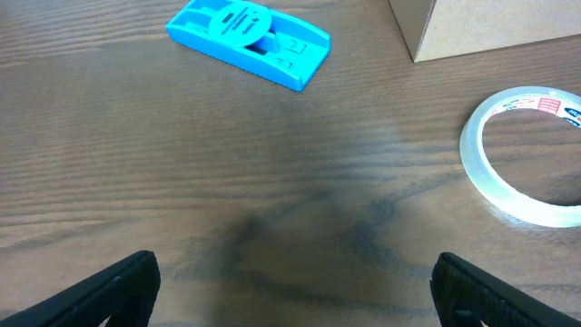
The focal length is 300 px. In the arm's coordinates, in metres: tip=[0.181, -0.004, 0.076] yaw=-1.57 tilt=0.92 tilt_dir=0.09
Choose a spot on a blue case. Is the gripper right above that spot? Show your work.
Blue case: pixel (242, 33)
Going straight down, the gripper lands at: (308, 287)
Offset right in the image ≈ -0.048 m
Offset up in the image ≈ 0.186 m
Image right, in the arm's axes = (cos(yaw), sin(yaw)) = (cos(-1.57), sin(-1.57)) = (0.001, -1.000)
Image up, in the arm's axes = (-sin(yaw), cos(yaw)) = (1.000, 0.001)
Move = offset right · image right + offset up · image up = -0.048 · (0.001, -1.000) + 0.186 · (1.000, 0.001) = (0.186, 0.048) m
Goal = tip + move = (0.181, -0.004) + (0.186, 0.048) = (0.367, 0.044) m
Distance to move = √(0.186² + 0.048²) = 0.192 m
Lined up (within 0.02 m)? 0.192 ≥ 0.02, so no
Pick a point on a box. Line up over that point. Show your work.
Box: pixel (450, 27)
Going straight down, the gripper lands at: (308, 287)
Offset right in the image ≈ 0.108 m
Offset up in the image ≈ 0.171 m
Image right, in the arm's axes = (cos(yaw), sin(yaw)) = (cos(-1.57), sin(-1.57)) = (0.001, -1.000)
Image up, in the arm's axes = (-sin(yaw), cos(yaw)) = (1.000, 0.001)
Move = offset right · image right + offset up · image up = 0.108 · (0.001, -1.000) + 0.171 · (1.000, 0.001) = (0.171, -0.108) m
Goal = tip + move = (0.181, -0.004) + (0.171, -0.108) = (0.352, -0.112) m
Distance to move = √(0.171² + (-0.108)²) = 0.202 m
Lined up before moving (within 0.02 m)? 0.202 ≥ 0.02, so no
